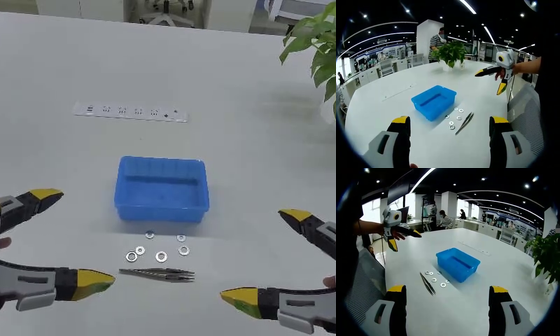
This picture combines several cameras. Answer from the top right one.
How far off is the surface at (x=392, y=43) from whoever took this picture?
Answer:
142.0 in
Can you tell how far the surface at (x=421, y=68) is from the camera?
Answer:
37.3 in
At what distance from the camera does the surface at (x=423, y=33) appear?
Answer:
109.5 in
